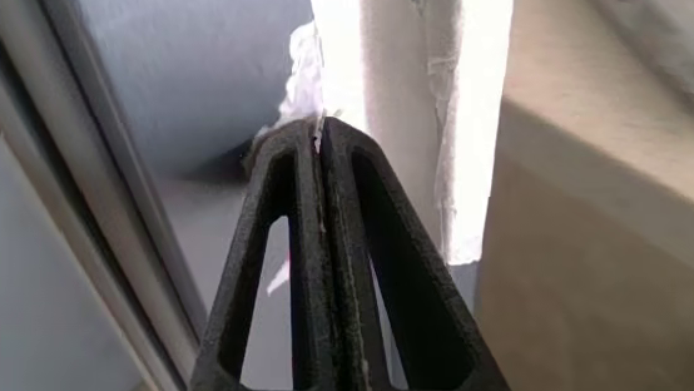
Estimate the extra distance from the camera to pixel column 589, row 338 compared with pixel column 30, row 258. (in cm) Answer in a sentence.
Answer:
Pixel column 589, row 338 sits deeper in the scene than pixel column 30, row 258, by 34.3 centimeters.
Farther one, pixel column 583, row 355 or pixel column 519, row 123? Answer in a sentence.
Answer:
Between pixel column 583, row 355 and pixel column 519, row 123, the one lying at greater depth is pixel column 583, row 355.
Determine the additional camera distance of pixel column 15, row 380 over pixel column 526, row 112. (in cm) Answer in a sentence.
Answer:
Along the optical axis, pixel column 15, row 380 is offset behind pixel column 526, row 112 by 59.4 centimeters.
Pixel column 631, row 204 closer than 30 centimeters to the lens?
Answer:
no
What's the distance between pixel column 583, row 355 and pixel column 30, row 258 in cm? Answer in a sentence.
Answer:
The distance from pixel column 583, row 355 to pixel column 30, row 258 is 77.6 centimeters.
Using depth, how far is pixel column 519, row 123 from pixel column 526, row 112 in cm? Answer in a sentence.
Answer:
Between pixel column 519, row 123 and pixel column 526, row 112, the distance is 0.8 centimeters.
